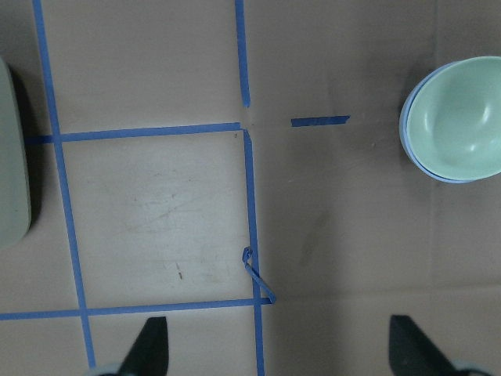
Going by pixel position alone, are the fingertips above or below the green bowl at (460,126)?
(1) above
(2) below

2

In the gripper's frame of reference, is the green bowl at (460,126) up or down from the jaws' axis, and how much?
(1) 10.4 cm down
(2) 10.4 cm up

2

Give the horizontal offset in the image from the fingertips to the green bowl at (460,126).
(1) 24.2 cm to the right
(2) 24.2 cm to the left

1

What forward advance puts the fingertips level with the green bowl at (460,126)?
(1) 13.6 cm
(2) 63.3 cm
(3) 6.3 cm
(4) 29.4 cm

4

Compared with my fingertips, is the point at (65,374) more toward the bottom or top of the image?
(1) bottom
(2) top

1

